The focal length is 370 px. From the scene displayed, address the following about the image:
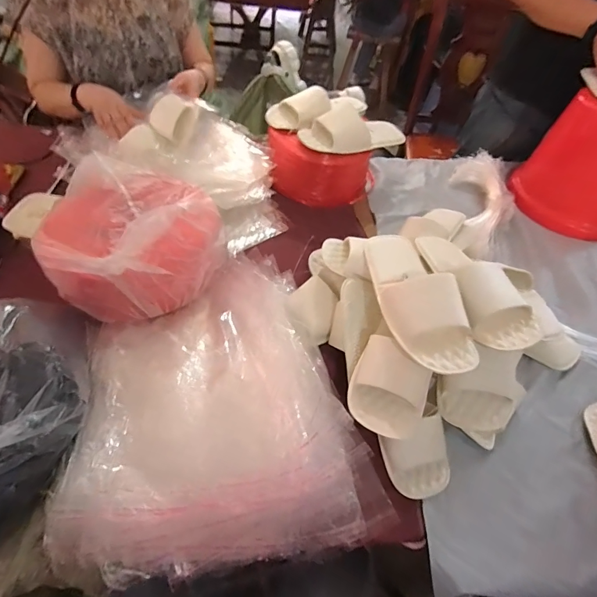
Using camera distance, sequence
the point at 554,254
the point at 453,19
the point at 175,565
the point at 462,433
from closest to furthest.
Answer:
the point at 175,565 < the point at 462,433 < the point at 554,254 < the point at 453,19

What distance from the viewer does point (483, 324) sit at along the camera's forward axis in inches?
20.95

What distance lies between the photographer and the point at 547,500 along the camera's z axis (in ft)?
1.706

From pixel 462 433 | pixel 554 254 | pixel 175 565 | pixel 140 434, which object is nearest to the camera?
pixel 175 565

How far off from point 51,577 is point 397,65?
2.743 metres

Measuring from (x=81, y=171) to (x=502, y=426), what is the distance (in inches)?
31.92

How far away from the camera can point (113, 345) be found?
1.843 feet

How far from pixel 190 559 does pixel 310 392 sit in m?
0.252

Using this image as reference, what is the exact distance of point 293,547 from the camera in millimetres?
441

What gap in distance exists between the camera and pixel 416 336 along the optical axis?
0.500 meters

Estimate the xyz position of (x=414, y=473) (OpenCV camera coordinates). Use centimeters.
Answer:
(17.3, 26.2, 54.1)

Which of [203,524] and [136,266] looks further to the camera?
[136,266]

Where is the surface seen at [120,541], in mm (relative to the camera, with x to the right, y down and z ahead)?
(-213, 290, 413)

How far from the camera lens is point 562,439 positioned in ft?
1.872

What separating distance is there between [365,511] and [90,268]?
1.687ft

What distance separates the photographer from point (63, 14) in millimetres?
853

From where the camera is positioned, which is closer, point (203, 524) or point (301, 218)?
point (203, 524)

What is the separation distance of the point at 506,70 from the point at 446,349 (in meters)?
0.833

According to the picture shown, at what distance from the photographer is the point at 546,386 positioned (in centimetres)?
63.1

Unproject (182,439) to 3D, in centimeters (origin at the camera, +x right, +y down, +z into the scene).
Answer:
(-15.9, 19.3, 48.4)

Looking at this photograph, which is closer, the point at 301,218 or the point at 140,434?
the point at 140,434

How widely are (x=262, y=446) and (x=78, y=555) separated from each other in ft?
0.796

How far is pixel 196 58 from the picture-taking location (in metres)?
1.036
